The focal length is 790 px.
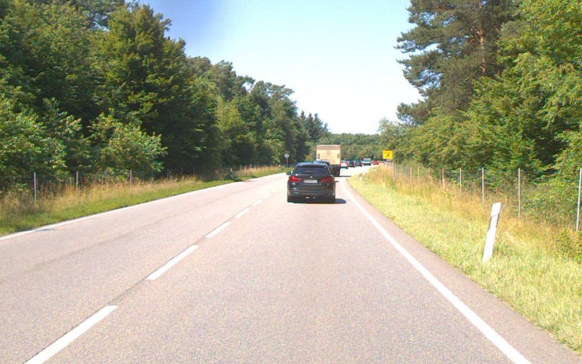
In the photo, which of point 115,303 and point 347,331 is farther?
point 115,303

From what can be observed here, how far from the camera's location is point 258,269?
37.1 ft

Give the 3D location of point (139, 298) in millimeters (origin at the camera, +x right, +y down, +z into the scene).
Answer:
(-1669, 1224, 8854)

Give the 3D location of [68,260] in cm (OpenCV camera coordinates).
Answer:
(-339, 114, 1224)

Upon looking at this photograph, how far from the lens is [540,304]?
8177 millimetres

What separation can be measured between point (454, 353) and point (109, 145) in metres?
43.4

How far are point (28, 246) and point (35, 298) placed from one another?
569 centimetres

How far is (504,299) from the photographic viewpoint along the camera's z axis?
29.5 feet

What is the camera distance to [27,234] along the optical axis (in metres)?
16.5

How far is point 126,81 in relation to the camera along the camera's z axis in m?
58.9

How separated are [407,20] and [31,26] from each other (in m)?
36.8

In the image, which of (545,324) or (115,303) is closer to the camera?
(545,324)

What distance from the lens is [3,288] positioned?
9.58m

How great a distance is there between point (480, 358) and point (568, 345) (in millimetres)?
851

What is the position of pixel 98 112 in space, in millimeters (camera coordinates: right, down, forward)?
(-12708, -4349, 52728)

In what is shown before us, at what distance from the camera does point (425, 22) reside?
6191 centimetres

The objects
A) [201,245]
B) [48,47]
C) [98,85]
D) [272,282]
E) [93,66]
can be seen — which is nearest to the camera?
[272,282]

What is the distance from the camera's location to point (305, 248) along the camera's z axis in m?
14.3

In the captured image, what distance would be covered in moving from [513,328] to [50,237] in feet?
36.2

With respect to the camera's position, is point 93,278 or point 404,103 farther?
point 404,103

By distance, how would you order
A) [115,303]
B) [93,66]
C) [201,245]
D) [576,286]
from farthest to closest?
[93,66]
[201,245]
[576,286]
[115,303]

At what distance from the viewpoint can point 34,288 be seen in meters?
9.69

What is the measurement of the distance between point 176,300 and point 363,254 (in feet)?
16.6
